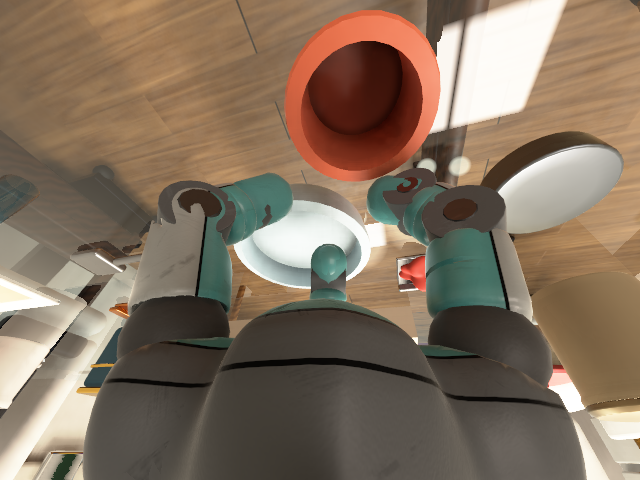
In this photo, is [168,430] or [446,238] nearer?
[168,430]

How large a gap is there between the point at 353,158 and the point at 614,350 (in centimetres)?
28.2

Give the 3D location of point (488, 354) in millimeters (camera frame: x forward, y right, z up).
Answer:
(49, 35, -24)

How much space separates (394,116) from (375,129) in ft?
0.043

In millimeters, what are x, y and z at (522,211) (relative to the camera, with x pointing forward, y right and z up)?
(158, 138, 19)

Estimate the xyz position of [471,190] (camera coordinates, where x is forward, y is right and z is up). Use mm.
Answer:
(75, 49, 16)

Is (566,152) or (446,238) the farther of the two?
(566,152)

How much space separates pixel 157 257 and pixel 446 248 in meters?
0.080

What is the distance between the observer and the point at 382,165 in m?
0.109

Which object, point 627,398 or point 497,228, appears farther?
point 627,398

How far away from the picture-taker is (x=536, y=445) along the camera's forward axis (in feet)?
0.123

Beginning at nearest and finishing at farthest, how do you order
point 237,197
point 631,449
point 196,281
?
point 196,281 → point 237,197 → point 631,449

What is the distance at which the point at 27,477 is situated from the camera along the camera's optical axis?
1.034 metres

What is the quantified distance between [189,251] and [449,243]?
0.074 meters

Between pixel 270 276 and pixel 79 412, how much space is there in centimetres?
189.5

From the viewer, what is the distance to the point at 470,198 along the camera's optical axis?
74 mm

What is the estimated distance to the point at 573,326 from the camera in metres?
0.226

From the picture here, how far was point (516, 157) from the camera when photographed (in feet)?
0.463

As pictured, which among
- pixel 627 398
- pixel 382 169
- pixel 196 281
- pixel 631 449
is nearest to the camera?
pixel 196 281

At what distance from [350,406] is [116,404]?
4.3cm

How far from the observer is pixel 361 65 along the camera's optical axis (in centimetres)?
11.3

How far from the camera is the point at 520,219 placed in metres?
0.163

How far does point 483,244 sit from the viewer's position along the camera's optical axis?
6.3 centimetres
